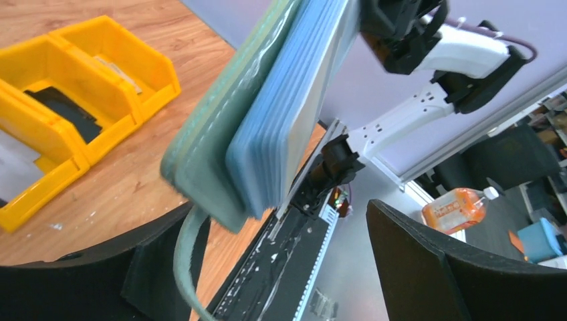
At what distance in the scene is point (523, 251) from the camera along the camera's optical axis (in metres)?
3.483

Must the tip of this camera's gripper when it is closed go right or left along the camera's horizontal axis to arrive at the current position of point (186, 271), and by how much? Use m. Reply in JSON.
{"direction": "left", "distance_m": 0.040}

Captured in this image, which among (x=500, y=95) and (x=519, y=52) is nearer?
(x=519, y=52)

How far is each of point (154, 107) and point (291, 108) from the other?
1.716ft

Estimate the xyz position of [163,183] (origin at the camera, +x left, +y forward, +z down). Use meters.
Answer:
(0.212, 0.488, 0.034)

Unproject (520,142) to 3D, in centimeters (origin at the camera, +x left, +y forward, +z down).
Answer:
(-181.2, 222.8, -16.8)

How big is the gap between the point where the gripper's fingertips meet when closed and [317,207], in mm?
513

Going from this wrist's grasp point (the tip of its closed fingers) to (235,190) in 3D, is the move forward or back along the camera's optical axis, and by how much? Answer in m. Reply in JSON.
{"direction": "back", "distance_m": 0.072}

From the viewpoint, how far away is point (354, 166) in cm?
58.2

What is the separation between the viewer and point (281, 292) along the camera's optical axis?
49.2 centimetres

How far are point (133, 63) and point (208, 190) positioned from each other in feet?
1.989

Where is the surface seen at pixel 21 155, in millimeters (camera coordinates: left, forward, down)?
(365, 391, -11)

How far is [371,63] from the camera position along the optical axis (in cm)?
79.7

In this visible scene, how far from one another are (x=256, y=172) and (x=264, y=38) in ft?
0.111

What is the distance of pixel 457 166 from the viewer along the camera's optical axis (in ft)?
7.724

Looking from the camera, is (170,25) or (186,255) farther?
(170,25)

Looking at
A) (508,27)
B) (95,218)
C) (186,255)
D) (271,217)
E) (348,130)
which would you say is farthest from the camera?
(348,130)

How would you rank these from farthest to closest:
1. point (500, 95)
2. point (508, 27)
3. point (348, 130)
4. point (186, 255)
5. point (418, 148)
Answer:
point (348, 130)
point (418, 148)
point (500, 95)
point (508, 27)
point (186, 255)

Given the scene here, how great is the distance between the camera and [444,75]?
0.500m

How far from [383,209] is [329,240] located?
0.527 meters

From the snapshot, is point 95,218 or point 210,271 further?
point 210,271

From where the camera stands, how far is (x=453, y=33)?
356mm

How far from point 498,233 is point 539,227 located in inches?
27.01

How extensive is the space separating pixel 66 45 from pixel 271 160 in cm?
53.7

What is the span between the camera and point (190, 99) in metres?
0.630

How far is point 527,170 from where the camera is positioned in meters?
2.097

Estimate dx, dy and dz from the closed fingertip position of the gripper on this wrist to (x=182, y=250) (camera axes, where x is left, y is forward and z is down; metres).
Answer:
(0.040, -0.039, 0.015)
